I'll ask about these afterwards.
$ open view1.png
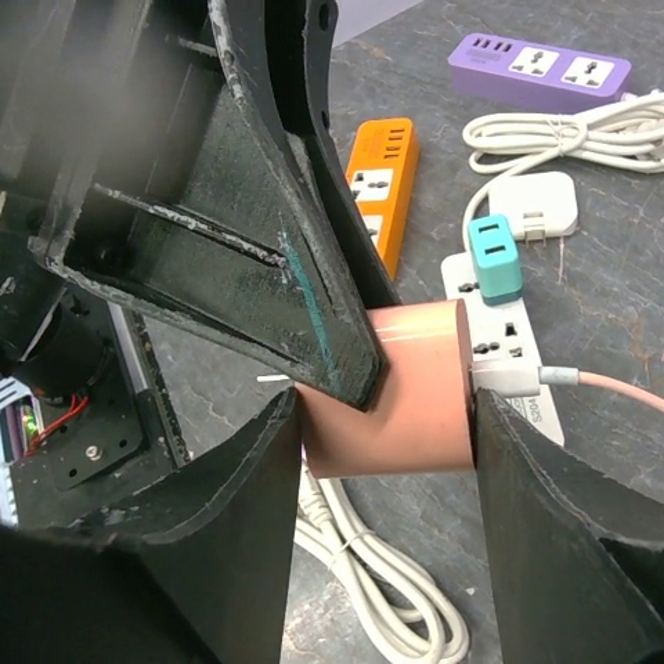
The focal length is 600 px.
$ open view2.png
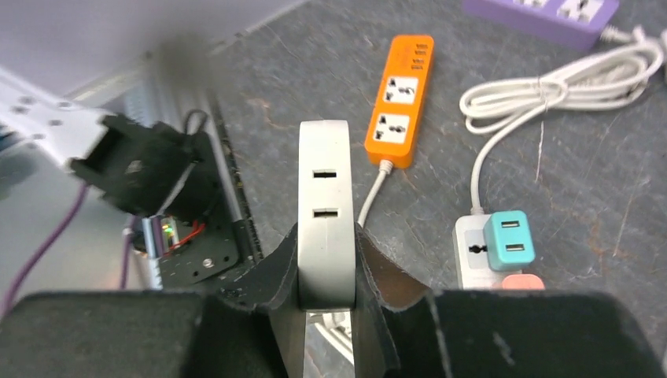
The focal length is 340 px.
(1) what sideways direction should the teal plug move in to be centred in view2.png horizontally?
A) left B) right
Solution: A
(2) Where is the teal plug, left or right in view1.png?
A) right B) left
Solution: A
